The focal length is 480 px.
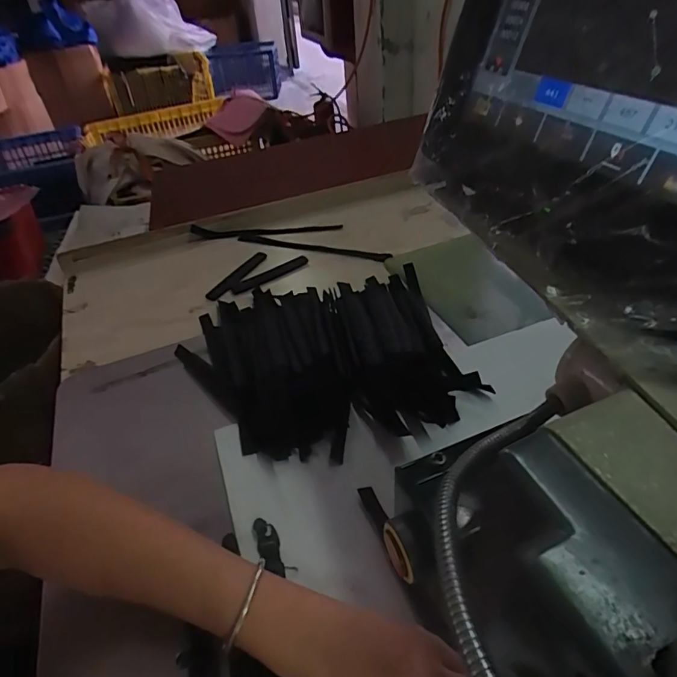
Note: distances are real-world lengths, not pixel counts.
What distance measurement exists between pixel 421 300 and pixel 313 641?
391 mm

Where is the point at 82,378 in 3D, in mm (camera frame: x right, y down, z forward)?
(-273, 43, 511)

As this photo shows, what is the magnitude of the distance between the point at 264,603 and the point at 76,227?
51.99 inches

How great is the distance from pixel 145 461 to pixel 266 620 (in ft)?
0.690

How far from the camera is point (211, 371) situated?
49.7 cm

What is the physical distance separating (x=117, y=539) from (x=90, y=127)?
7.236ft

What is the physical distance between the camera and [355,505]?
14.69 inches

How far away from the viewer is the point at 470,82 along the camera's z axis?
23.1 centimetres

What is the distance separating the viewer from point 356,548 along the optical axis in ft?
1.135

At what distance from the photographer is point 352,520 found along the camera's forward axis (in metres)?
0.363

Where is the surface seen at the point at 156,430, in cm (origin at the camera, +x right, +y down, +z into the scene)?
(-17.1, 8.7, 45.0)

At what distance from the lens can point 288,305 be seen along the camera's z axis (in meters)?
0.576

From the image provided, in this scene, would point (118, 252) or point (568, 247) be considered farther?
point (118, 252)

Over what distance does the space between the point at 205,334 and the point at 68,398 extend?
0.153 meters

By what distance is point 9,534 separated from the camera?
27.9 cm

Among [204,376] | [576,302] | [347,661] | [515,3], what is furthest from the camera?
[204,376]

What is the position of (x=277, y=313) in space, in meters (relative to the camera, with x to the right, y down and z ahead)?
(-0.071, -0.029, 0.556)

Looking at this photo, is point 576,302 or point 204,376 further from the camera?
point 204,376

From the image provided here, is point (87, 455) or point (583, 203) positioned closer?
point (583, 203)

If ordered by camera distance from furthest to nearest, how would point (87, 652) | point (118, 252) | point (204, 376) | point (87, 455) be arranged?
1. point (118, 252)
2. point (204, 376)
3. point (87, 455)
4. point (87, 652)

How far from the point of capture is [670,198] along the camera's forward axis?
0.487ft

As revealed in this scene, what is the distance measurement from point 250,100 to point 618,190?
7.411 feet

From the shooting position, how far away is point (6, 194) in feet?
3.604
